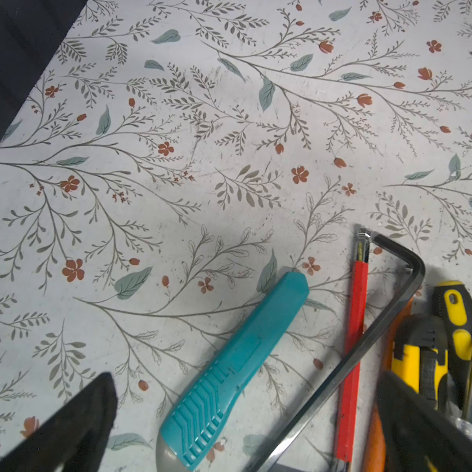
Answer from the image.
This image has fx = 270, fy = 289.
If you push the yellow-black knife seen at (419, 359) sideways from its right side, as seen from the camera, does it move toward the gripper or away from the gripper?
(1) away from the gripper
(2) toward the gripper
2
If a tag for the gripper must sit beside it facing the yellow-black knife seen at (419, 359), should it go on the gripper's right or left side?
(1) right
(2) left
1
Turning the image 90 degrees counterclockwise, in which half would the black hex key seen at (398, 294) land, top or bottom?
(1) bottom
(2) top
2
